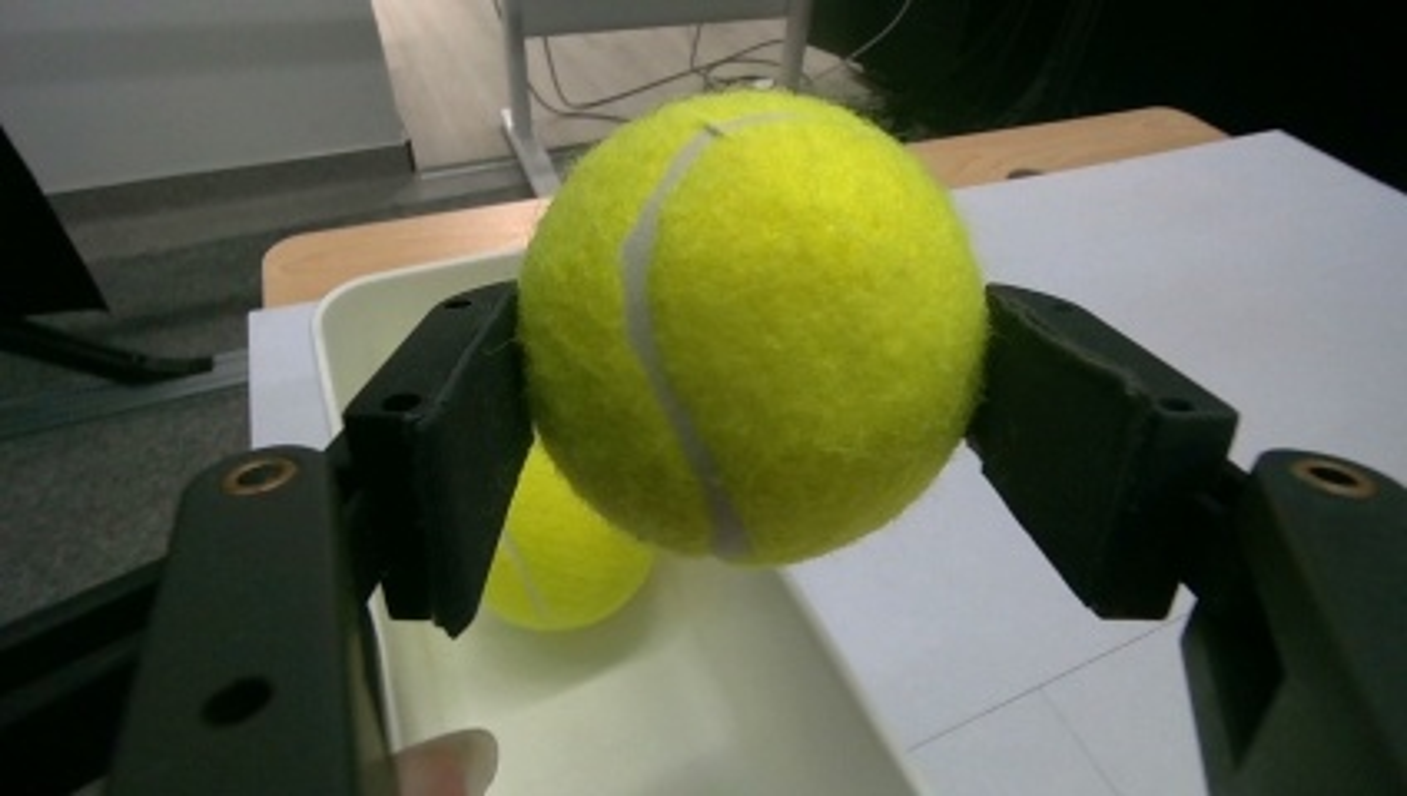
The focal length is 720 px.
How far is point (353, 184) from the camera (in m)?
1.628
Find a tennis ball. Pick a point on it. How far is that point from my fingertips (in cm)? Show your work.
Where the fingertips would meet: pixel (735, 367), depth ~ 10.8 cm
Tennis ball: pixel (754, 306), depth ~ 7.0 cm
Forward = object depth - fingertip depth = 7.0 - 10.8 = -3.8 cm
Right of the fingertips ~ 0.0 cm
Down from the fingertips ~ -0.4 cm
Straight-line distance = sqrt(forward**2 + right**2 + down**2) = sqrt((-3.8)**2 + 0.0**2 + (-0.4)**2) = 3.8 cm
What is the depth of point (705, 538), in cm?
8.0
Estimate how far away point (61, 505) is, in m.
1.001
